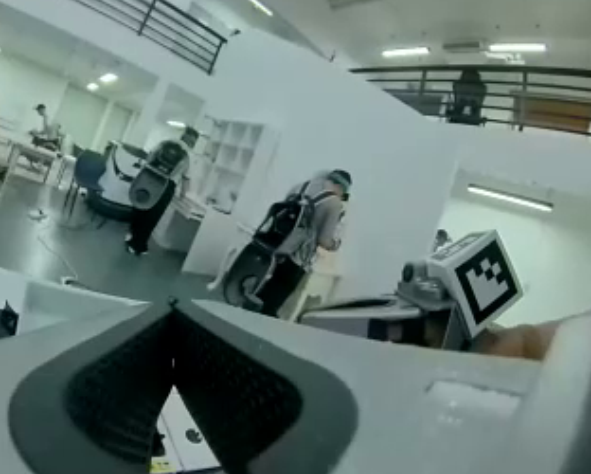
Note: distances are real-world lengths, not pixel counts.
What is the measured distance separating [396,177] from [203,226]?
1.918 m

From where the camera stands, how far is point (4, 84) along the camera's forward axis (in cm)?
255.7

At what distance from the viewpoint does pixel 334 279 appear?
2545 millimetres

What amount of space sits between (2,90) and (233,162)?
4217 millimetres

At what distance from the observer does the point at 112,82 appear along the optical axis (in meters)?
3.713

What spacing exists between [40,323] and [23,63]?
5495 millimetres

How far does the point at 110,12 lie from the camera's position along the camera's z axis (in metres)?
2.730

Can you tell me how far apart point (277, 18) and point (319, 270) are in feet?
17.614

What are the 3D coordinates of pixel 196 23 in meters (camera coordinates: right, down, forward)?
(-1.461, -3.666, 3.874)

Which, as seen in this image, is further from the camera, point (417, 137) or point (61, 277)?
point (417, 137)

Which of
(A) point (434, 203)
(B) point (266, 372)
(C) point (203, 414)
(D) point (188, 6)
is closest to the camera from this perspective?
(B) point (266, 372)

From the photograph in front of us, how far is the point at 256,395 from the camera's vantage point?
7.8 centimetres

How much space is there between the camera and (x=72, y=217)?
2630 millimetres

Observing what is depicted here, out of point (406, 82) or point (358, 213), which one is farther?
point (406, 82)

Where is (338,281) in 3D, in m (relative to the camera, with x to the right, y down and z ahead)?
(0.350, 0.363, 2.556)

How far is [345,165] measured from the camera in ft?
8.763

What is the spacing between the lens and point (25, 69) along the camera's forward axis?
8.965 feet

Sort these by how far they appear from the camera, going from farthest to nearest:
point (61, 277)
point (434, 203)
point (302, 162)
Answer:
point (302, 162) → point (434, 203) → point (61, 277)

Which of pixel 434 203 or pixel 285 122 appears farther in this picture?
pixel 285 122

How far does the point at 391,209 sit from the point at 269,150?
4.655ft

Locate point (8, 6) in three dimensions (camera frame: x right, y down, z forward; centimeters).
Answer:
(-346.7, -287.9, 158.5)

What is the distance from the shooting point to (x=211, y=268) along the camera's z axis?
3.189 metres

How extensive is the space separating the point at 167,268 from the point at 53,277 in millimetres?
1314
